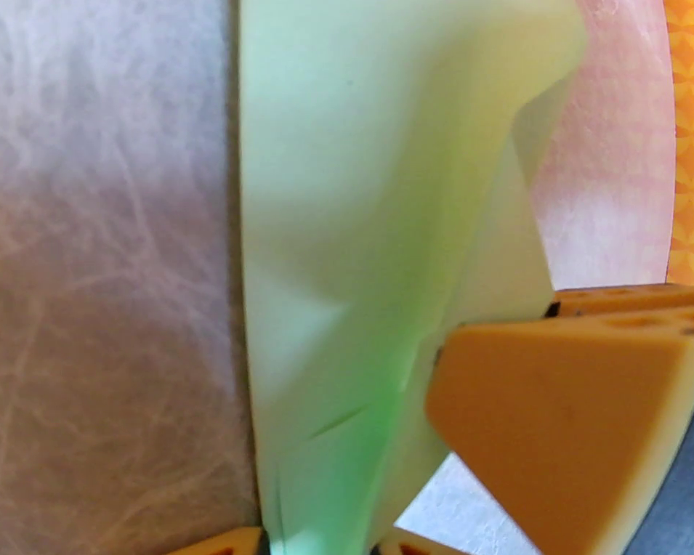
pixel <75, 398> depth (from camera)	59 mm
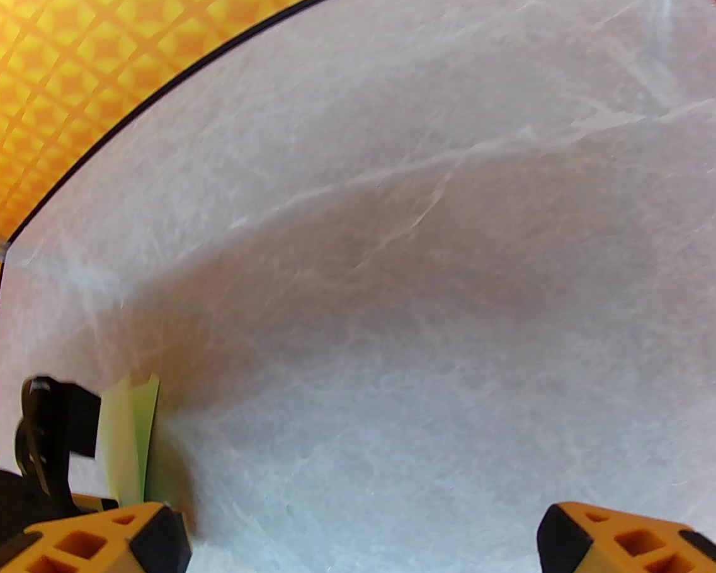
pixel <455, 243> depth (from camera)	224 mm
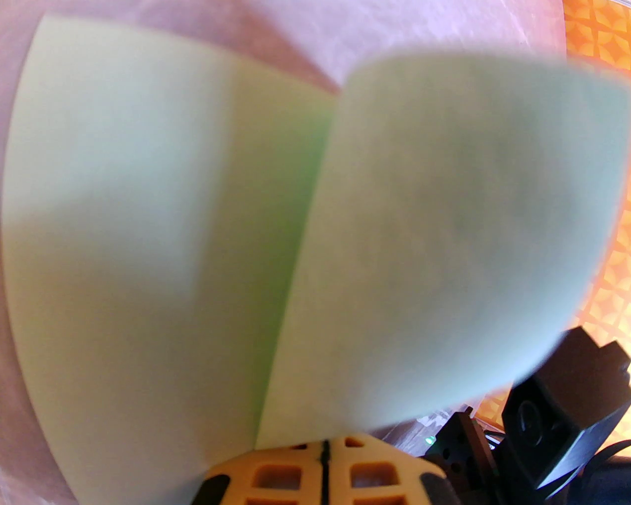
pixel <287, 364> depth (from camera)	66 mm
